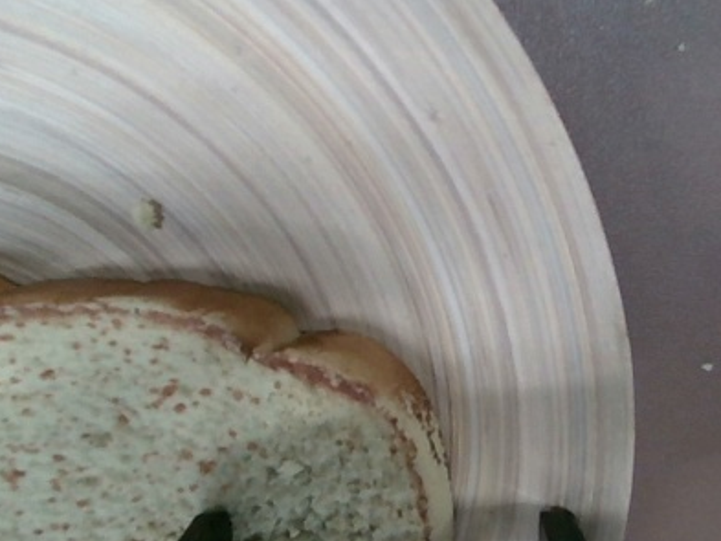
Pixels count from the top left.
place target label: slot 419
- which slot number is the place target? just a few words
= Slot 419
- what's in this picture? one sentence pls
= Part of a bread slice with reddish-brown specks sits on a round, streaked surface with a loose crumb nearby, and two dark tips show at the bottom edge.
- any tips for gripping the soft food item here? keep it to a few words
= Grip gently, don't squash it
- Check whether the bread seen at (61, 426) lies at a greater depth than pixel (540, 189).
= yes
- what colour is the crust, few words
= Golden brown
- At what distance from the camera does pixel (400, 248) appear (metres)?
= 0.134
